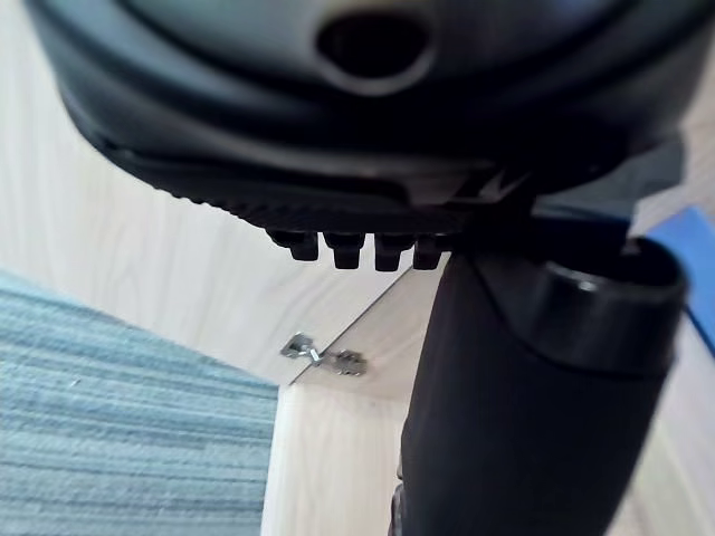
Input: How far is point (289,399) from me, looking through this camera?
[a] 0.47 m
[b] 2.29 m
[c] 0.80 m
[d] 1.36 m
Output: [a] 0.47 m
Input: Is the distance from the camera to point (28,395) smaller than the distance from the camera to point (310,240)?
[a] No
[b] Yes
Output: [a] No
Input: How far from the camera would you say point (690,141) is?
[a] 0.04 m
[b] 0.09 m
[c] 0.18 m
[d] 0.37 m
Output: [c] 0.18 m
